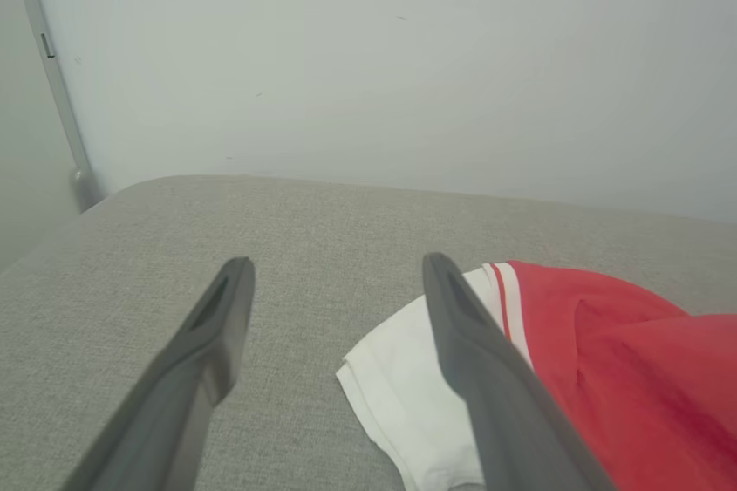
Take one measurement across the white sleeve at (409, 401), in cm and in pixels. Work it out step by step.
True span ≈ 8.9 cm
Edges: (376, 328), (449, 489)
Span in pixels = sqrt((449 - 376)^2 + (489 - 328)^2) = 177 px
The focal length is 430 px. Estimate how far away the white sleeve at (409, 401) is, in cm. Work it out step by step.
Distance = focal length * true span / span in pixels = 430 * 8.9 / 177 = 21.6 cm
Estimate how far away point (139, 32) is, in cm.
63.1
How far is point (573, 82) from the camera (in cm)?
57.9
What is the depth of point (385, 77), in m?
0.613
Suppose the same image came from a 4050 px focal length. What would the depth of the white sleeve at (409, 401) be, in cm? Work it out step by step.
Distance = focal length * true span / span in pixels = 4050 * 8.9 / 177 = 203.6 cm
